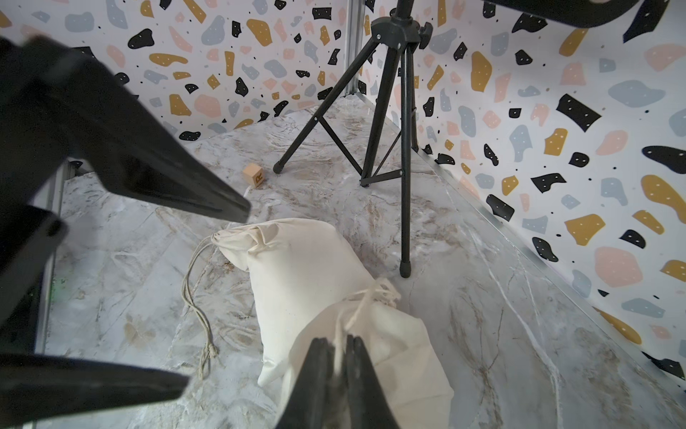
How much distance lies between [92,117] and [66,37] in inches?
22.55

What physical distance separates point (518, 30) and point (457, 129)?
171 millimetres

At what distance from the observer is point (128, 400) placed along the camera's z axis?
74 mm

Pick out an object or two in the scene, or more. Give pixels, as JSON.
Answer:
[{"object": "drawstring", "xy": [354, 314]}]

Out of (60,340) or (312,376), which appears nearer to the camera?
(312,376)

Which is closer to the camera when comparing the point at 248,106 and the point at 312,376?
the point at 312,376

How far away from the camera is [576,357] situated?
33.7cm

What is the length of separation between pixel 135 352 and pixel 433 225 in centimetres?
49.5

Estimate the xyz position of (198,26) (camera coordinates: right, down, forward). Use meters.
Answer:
(-0.285, -0.357, 0.491)

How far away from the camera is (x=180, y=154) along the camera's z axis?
0.098 m

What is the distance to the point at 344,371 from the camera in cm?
8.4

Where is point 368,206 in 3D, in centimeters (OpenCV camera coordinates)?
(6.1, -1.3, 47.2)

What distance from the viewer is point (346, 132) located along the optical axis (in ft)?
1.968

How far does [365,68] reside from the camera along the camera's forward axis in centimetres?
67.6

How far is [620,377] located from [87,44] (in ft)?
3.197

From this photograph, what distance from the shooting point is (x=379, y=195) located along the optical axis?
0.489 metres

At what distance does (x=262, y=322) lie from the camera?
0.286 m

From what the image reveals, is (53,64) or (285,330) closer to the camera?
(53,64)
